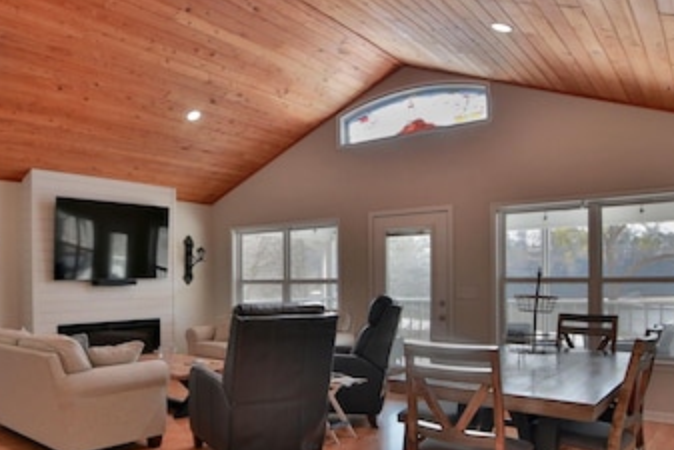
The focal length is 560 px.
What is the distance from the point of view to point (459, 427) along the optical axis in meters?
2.65

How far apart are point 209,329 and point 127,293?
1.18 m

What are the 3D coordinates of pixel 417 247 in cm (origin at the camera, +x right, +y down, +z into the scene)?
(86, 29, 680)

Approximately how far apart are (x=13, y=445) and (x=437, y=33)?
15.6ft

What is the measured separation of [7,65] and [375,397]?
421 centimetres

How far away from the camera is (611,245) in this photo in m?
5.87

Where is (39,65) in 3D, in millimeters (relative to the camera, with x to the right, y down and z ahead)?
(-2526, -1361, 4489)

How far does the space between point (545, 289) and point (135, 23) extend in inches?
182

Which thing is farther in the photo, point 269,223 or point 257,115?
point 269,223

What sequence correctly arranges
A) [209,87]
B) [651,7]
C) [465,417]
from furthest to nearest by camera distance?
[209,87]
[651,7]
[465,417]

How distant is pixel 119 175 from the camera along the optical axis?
6599 mm

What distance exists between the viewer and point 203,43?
508 cm

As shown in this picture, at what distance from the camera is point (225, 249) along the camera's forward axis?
822cm

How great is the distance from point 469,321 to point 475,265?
1.99 ft

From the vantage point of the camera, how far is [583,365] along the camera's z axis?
374 centimetres

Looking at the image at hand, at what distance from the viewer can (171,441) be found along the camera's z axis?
162 inches

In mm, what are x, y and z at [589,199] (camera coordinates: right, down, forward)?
(2285, -195, 5919)

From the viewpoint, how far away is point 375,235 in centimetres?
703

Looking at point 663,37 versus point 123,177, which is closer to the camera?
point 663,37

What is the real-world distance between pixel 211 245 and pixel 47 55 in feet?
14.1

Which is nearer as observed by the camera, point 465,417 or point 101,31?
point 465,417

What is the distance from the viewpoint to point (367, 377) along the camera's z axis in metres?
4.94

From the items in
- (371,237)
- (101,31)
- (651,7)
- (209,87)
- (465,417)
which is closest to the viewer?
(465,417)
